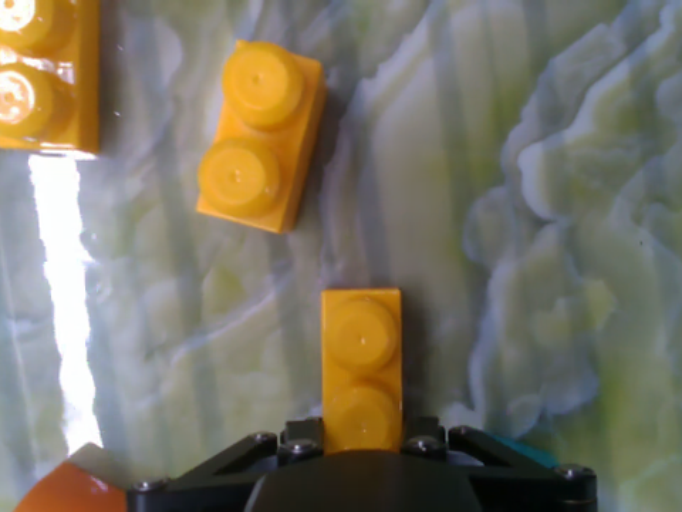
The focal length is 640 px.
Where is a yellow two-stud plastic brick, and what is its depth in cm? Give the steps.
Position in the image: (253, 165)
Edge pixels: (240, 222), (284, 48)
Apparent span = √((284 − 240)² + (222 − 48)²) = 179 px
True span ≈ 5.8 cm
Depth = focal length × true span ÷ apparent span = 640 × 5.8 ÷ 179 = 20.7 cm
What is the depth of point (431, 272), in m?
0.269
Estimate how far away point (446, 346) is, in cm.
27.0
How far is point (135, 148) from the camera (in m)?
0.263
